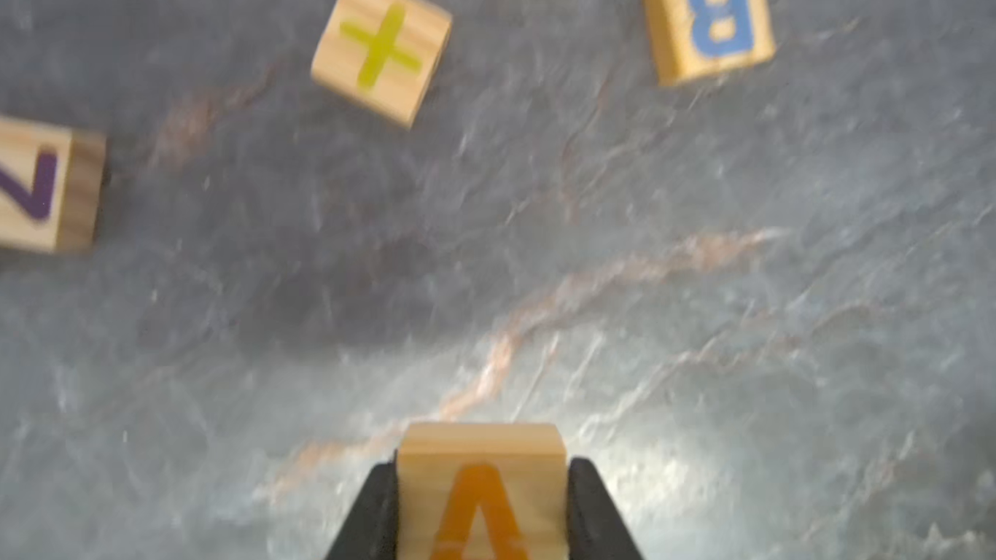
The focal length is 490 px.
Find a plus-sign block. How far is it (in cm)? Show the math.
Pixel: (382, 45)
Opposite edges: (328, 22), (434, 69)
Span in pixels = sqrt((434 - 328)^2 + (69 - 22)^2) = 116 px
Actual span ≈ 3.1 cm
Distance = focal length * actual span / span in pixels = 490 * 3.1 / 116 = 13.1 cm
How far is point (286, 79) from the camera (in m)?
0.145
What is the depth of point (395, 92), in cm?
13.4
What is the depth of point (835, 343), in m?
0.161
